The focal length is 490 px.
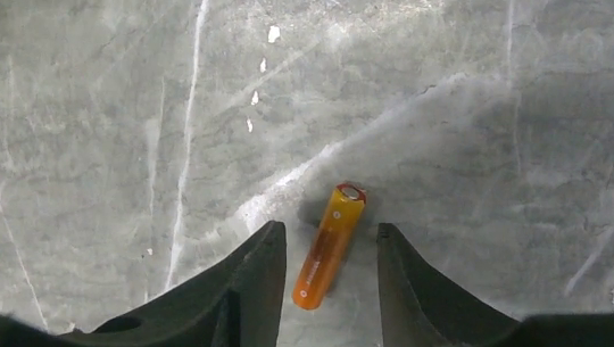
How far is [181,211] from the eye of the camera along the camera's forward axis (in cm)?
17.7

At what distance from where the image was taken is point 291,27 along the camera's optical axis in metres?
0.141

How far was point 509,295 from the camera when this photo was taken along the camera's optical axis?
0.474 feet

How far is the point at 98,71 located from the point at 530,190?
142 mm

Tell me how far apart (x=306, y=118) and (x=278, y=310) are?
56mm

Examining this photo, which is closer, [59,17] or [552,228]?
[552,228]

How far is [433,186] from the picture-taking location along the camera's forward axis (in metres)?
0.142

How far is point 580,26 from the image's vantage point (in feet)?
0.378

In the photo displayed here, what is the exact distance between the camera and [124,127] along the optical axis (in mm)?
174

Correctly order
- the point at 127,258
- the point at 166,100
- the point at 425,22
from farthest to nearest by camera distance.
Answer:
the point at 127,258 → the point at 166,100 → the point at 425,22

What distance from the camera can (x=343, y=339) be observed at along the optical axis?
17.1cm

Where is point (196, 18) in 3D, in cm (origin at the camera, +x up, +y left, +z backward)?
(4.7, 3.3, -15.1)

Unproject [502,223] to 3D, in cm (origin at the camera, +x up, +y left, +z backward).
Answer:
(-1.4, -5.6, -13.8)

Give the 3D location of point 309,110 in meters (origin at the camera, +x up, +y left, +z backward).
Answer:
(0.019, -0.001, -0.148)

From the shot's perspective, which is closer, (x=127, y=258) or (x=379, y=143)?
(x=379, y=143)

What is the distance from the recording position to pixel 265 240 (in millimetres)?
124

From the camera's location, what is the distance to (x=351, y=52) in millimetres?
137

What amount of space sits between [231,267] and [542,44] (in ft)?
0.304

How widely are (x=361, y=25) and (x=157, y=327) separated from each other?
95 millimetres

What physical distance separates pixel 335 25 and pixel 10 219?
0.158m

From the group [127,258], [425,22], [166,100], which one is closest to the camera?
[425,22]

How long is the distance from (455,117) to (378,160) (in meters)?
0.026
